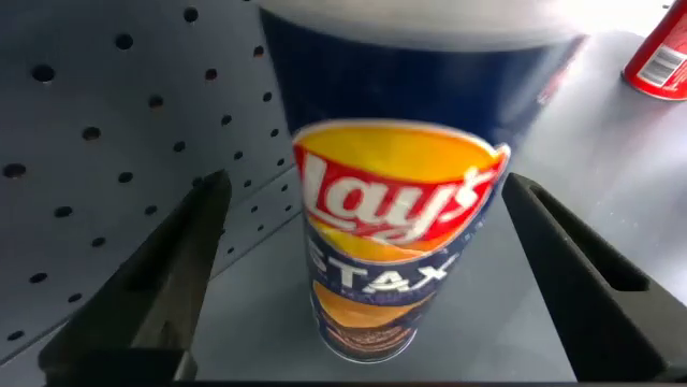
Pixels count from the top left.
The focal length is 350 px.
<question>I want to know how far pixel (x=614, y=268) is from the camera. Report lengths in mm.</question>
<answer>86 mm</answer>
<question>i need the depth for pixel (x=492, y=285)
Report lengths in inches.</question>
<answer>9 in</answer>
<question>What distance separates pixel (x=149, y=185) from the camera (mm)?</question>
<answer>179 mm</answer>
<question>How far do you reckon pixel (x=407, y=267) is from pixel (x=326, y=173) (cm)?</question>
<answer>4 cm</answer>
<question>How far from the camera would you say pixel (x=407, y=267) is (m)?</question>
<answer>0.10 m</answer>
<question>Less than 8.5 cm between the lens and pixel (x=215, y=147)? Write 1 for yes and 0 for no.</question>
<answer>0</answer>
